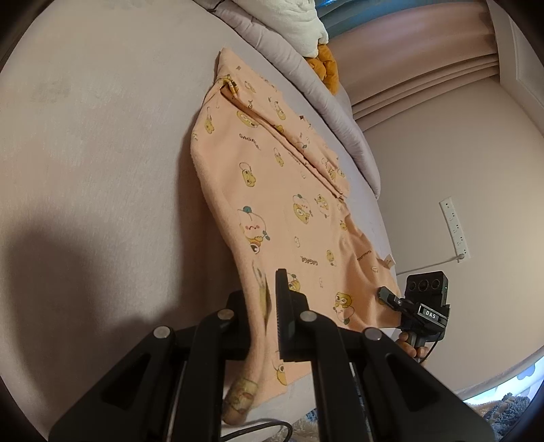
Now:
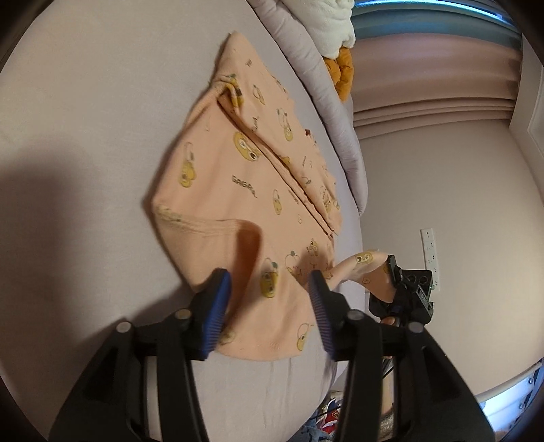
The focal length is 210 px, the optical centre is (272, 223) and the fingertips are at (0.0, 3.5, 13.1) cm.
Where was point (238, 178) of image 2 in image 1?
[244, 136]
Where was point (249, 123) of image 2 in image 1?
[245, 103]
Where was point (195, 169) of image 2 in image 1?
[213, 126]
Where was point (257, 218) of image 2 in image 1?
[262, 162]
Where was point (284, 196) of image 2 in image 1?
[284, 155]
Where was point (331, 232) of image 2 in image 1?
[340, 195]
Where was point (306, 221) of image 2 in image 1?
[310, 178]
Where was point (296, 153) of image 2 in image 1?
[291, 129]
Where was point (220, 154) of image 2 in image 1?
[228, 121]
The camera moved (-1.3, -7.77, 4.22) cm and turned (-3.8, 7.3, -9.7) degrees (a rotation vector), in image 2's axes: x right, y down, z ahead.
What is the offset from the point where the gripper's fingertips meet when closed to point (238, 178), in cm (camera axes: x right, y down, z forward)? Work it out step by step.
In image 1: (244, 136)
Lens distortion: too large to triangulate
Depth ≈ 15.4 cm
Right of the camera = (x - centre x) * depth / focal length = (238 - 272) * 15.4 / 210 = -2.5 cm
Down from the camera = (y - centre y) * depth / focal length = (178 - 223) * 15.4 / 210 = -3.3 cm
From the fingertips = (right, down, depth) - fingertips = (-2.5, -3.3, 15.4) - (0.0, 3.5, 13.1) = (-2.5, -6.8, 2.3) cm
Between the fingers? no
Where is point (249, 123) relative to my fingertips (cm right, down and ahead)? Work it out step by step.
In image 1: (245, 103)
Lens distortion: too large to triangulate
Depth ≈ 16.2 cm
Right of the camera ≈ -2.0 cm
Down from the camera ≈ -8.4 cm
From the fingertips = (right, down, depth) - fingertips = (-2.0, -8.4, 16.2) - (0.0, 3.5, 13.1) = (-2.0, -11.9, 3.1) cm
Between the fingers? no
